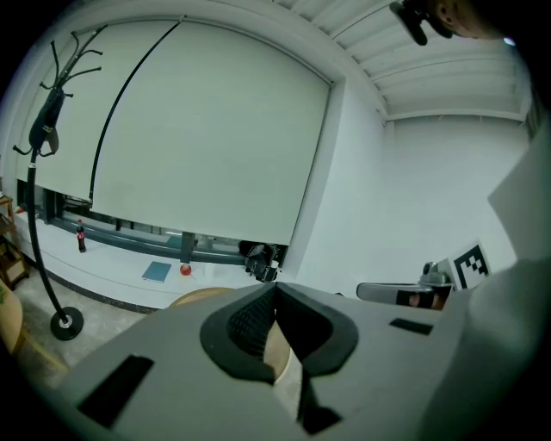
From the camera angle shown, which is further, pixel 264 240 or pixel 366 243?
pixel 366 243

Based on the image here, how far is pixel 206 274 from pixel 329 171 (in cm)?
123.5

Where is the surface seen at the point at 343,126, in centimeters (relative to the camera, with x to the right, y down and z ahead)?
(62.1, -87.2, 96.4)

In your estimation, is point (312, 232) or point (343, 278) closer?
point (312, 232)

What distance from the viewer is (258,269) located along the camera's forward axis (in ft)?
3.302

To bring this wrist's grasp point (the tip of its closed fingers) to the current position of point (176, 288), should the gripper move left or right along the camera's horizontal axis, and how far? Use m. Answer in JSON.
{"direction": "left", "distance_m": 0.619}

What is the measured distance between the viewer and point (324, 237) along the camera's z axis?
113.8cm

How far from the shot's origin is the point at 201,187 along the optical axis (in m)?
0.801

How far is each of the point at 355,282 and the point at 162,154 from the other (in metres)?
2.408

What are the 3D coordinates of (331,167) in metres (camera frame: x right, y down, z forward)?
(0.463, -0.445, 0.994)

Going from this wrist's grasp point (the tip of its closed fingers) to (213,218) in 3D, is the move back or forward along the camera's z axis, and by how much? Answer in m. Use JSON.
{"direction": "forward", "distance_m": 0.776}

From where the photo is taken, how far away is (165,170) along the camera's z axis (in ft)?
2.194

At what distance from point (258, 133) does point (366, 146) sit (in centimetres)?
119.8

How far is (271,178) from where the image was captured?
39.56 inches

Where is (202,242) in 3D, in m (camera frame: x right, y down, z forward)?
(-0.776, 0.232, 1.273)

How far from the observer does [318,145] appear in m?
1.126

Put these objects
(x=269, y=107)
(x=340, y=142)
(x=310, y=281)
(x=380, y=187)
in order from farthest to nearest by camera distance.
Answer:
(x=380, y=187) → (x=310, y=281) → (x=340, y=142) → (x=269, y=107)

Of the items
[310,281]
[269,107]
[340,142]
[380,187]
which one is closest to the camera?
[269,107]

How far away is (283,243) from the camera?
3.951 ft

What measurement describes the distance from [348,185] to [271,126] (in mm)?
871

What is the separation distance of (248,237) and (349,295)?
1637 mm

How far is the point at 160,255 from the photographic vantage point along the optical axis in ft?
2.752

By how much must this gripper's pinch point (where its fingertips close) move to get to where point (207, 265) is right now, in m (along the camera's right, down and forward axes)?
(-0.488, 0.267, 0.728)

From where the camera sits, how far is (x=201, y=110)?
0.656m

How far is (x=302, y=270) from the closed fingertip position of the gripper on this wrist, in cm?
111.1

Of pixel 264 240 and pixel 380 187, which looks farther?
pixel 380 187

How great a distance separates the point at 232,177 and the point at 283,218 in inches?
21.23
